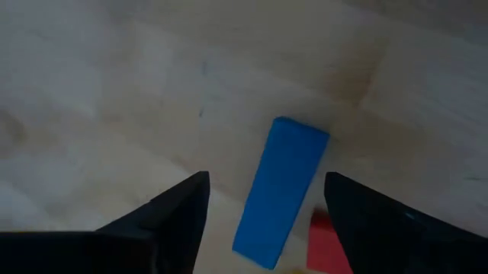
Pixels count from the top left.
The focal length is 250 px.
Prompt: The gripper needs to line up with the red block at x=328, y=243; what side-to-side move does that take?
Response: Taken left-right from the claw, the red block at x=328, y=243 is located 3.4 cm to the right.

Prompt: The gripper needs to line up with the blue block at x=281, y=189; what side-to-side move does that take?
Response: Taken left-right from the claw, the blue block at x=281, y=189 is located 0.9 cm to the right.

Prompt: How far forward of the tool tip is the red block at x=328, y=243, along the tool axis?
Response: Along the tool axis, the red block at x=328, y=243 sits beyond the tool tip by 0.8 cm.

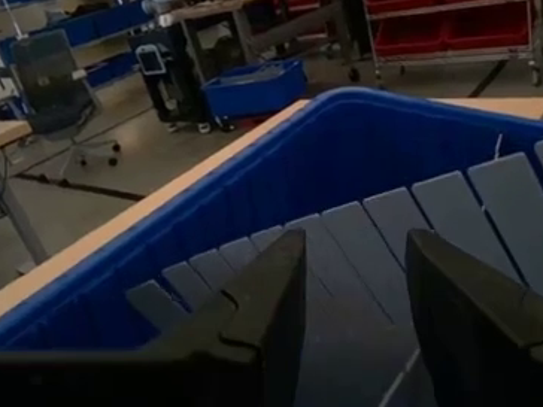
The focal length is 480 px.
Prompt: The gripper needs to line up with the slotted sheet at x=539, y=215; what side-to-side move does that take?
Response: Taken left-right from the claw, the slotted sheet at x=539, y=215 is located 9.9 cm to the right.

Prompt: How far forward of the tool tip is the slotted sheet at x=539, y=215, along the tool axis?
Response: Along the tool axis, the slotted sheet at x=539, y=215 sits beyond the tool tip by 12.0 cm.

